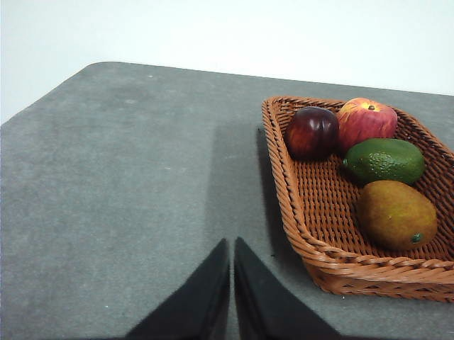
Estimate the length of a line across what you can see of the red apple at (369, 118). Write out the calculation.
True size ≈ 6.4 cm
Opposite edges: (339, 128), (393, 111)
Size in the image = √((393 - 339)² + (128 - 111)²) = 57 px
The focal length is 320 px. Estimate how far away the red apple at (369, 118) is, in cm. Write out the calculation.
Depth = focal length × true size / size in the image = 320 × 6.4 / 57 = 35.9 cm
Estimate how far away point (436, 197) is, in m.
0.319
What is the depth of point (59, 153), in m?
0.374
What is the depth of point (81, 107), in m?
0.486
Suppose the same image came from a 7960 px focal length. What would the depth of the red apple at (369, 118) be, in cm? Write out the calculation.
Depth = focal length × true size / size in the image = 7960 × 6.4 / 57 = 893.8 cm
